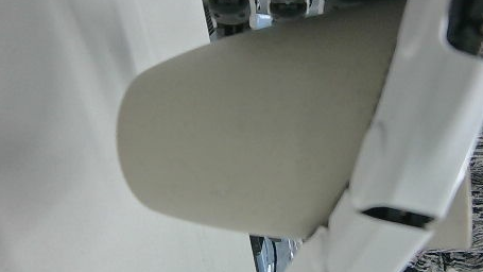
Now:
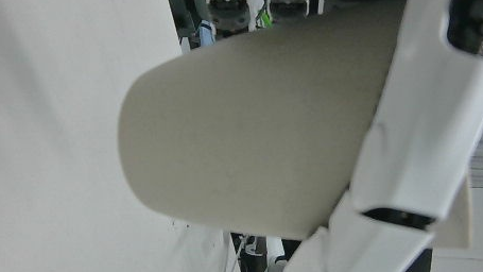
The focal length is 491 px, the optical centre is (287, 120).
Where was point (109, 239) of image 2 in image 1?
out of view
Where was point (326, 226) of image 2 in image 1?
moved
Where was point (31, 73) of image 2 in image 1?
out of view
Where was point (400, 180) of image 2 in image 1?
moved
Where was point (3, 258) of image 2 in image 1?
out of view
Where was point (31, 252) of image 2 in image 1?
out of view
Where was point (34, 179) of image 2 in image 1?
out of view
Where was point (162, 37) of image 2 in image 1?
out of view
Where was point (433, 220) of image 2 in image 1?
on the gripper
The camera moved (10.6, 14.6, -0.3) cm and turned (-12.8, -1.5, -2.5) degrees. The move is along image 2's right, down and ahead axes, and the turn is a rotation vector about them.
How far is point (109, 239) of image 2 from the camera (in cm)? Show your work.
In image 1: out of view, so can't triangulate
Estimated depth: about 44.9 cm
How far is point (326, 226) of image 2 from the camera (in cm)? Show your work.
In image 1: it moved, so can't triangulate
Estimated depth: about 13.5 cm
